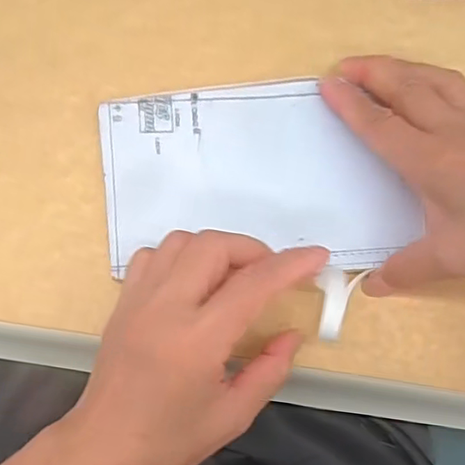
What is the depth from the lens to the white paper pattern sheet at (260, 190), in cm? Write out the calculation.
Opposite edges: (106, 228), (417, 201)
True span across the line of sight ≈ 18.0 cm
Span in pixels = √((417 − 106)² + (228 − 201)²) = 312 px
Focal length ≈ 550 px
Distance from the camera = focal length × true span / span in pixels = 550 × 18.0 / 312 = 31.7 cm
